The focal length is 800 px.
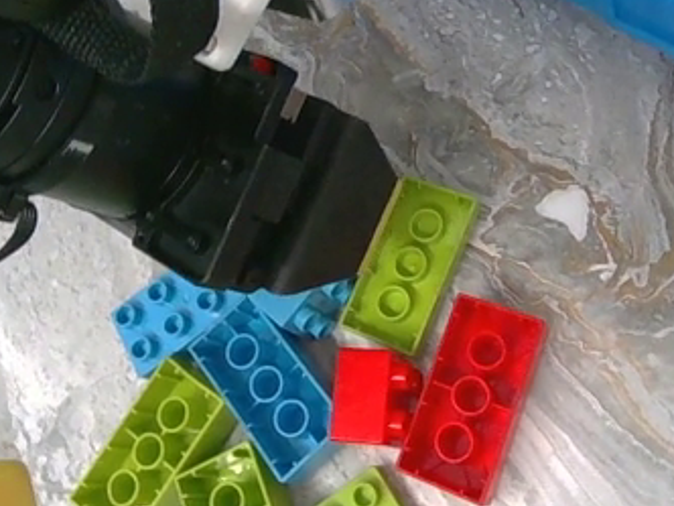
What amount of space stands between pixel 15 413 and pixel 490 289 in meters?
0.211

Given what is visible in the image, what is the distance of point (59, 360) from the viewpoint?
35.3 centimetres

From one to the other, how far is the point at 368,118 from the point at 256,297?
9.5 cm

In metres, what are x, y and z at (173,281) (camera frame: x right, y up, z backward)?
(-0.065, -0.011, -0.323)

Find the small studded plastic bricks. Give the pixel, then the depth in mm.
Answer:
[469,393], 274 mm

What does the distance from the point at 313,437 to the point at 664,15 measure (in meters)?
0.192

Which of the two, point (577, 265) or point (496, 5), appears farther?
point (496, 5)

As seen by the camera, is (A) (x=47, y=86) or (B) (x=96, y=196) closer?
(A) (x=47, y=86)

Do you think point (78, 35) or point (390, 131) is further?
point (390, 131)

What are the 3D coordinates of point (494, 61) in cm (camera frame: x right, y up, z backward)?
(6.6, 8.0, -32.5)

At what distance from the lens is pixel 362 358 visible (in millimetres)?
276

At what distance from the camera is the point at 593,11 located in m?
0.289

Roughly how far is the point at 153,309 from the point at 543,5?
204 millimetres

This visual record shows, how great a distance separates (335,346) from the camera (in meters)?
0.313

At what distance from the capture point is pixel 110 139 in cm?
20.0

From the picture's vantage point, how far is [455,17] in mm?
336

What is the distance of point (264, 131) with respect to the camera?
0.698 ft

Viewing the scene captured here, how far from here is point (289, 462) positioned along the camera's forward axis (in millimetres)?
286
